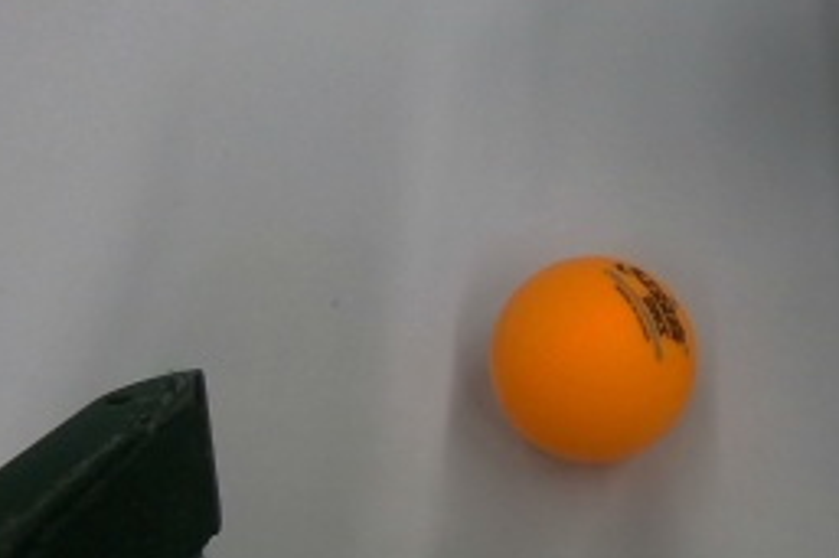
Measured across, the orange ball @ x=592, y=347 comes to 1.5 inches.
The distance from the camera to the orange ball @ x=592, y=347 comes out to 4.9 inches.
